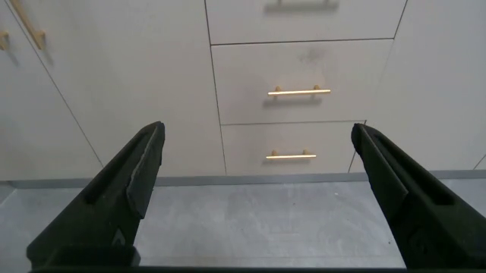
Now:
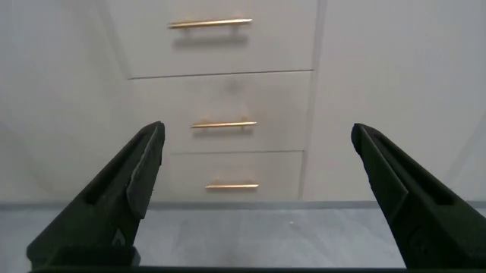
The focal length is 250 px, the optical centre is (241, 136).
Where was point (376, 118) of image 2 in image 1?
[438, 86]
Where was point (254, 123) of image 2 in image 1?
[328, 91]
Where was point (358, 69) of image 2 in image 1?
[435, 37]
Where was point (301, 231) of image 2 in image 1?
[352, 200]
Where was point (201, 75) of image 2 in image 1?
[286, 42]
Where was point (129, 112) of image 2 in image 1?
[205, 81]
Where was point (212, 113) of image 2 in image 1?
[287, 82]
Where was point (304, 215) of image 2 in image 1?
[351, 186]
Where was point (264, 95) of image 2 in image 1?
[341, 64]
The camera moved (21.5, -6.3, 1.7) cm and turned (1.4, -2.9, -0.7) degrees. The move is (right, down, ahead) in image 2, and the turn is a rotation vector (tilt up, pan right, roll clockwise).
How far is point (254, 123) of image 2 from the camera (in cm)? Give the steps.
Match in image 1: (328, 91)
Lens distortion: small
Corrected for the turn = (328, 91) rotated by (-1.4, 2.9, 0.7) degrees = (343, 98)
Parallax in x = 343 - 254 = 89 px
Pixels from centre = 343 - 241 = 102 px
Depth = (focal length * move right - pixels from centre * move ahead) / parallax = (250 * 21.5 - 102 * 1.7) / 89 = (5375 - 173.4) / 89 = 5201.6 / 89 = 58.4 cm
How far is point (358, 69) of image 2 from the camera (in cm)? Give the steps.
Match in image 1: (435, 37)
Lens distortion: small
Corrected for the turn = (435, 37) rotated by (-1.4, 2.9, 0.7) degrees = (455, 43)
Parallax in x = 455 - 358 = 97 px
Pixels from centre = 455 - 241 = 214 px
Depth = (focal length * move right - pixels from centre * move ahead) / parallax = (250 * 21.5 - 214 * 1.7) / 97 = (5375 - 363.8) / 97 = 5011.2 / 97 = 51.7 cm
